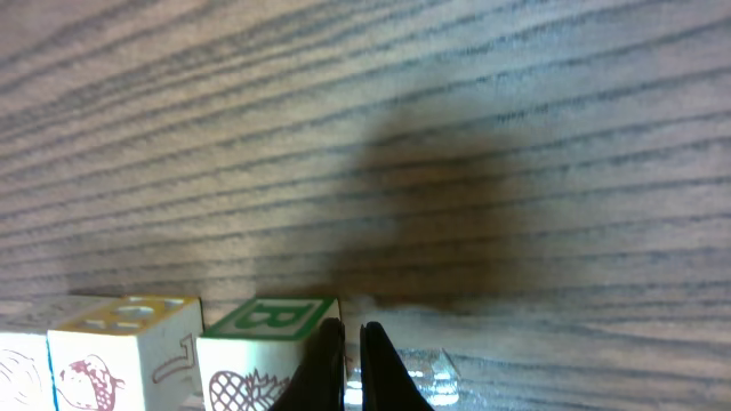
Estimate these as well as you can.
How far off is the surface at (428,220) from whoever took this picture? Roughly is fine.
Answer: About 11 cm from the camera.
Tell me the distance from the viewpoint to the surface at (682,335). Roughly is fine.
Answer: Close to 9 cm.
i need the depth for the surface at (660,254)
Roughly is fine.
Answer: It's about 9 cm away.
